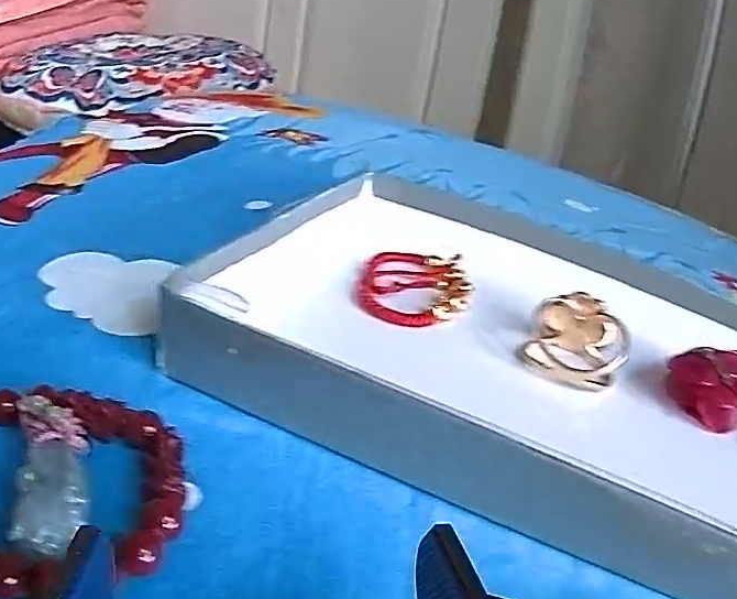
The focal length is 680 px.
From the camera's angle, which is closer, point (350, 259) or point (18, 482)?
point (18, 482)

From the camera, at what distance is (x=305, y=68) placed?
1050mm

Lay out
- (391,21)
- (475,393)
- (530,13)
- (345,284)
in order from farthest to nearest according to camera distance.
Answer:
1. (391,21)
2. (530,13)
3. (345,284)
4. (475,393)

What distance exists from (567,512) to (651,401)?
0.341ft

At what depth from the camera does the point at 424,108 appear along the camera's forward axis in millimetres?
959

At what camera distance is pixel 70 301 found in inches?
9.80

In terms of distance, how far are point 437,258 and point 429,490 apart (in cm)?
14.8

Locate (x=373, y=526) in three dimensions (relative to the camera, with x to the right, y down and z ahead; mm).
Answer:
(2, 61, 177)

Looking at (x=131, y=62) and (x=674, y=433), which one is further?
(x=131, y=62)

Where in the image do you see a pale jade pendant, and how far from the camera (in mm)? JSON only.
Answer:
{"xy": [46, 498], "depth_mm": 148}

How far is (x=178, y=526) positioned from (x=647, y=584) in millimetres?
132

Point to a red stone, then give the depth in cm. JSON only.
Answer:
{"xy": [714, 385], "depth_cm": 23.8}

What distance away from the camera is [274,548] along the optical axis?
0.16 m

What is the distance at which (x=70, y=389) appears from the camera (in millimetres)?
199

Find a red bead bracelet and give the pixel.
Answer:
(164, 487)

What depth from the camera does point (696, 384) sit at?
24.2cm

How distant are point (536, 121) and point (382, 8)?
0.953 ft

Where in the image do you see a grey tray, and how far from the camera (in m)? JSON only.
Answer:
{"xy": [371, 410], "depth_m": 0.186}

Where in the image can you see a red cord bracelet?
(409, 286)

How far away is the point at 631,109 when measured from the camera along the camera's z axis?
83.1cm

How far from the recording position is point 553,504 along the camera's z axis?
173mm

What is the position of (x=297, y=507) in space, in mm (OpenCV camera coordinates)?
(-19, 56, 179)
